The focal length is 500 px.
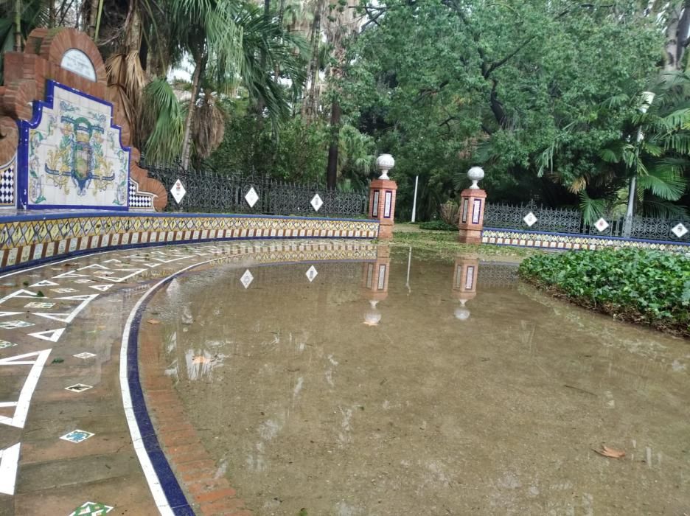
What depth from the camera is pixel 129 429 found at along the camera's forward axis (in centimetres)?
310

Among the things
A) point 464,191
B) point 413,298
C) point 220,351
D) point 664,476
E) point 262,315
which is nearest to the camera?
point 664,476

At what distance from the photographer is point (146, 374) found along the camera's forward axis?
13.2 feet

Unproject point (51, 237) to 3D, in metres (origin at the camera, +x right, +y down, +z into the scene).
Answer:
(-5.10, -0.35, 8.74)

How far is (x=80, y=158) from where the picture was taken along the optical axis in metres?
10.6

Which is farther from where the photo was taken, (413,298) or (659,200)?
(659,200)

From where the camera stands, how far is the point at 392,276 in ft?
34.2

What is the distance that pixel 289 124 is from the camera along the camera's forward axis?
19000mm

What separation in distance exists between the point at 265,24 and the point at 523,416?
1417cm

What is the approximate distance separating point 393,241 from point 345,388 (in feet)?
50.9

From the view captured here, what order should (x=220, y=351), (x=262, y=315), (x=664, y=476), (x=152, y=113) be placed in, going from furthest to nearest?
(x=152, y=113) → (x=262, y=315) → (x=220, y=351) → (x=664, y=476)

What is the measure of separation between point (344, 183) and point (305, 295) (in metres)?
20.0

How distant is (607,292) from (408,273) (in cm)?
412

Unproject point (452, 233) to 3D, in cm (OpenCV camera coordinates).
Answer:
(518, -119, 2427)

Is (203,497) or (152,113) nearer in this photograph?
(203,497)

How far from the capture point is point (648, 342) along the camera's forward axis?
20.6 ft

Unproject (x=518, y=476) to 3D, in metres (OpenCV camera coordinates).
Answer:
(1.01, 1.27, 2.91)

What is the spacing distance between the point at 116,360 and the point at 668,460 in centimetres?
415

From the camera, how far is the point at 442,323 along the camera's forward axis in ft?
21.4

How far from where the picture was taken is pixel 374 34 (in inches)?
723

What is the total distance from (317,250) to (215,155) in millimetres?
9273

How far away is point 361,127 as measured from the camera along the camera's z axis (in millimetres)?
29766

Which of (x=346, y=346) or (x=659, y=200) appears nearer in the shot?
(x=346, y=346)
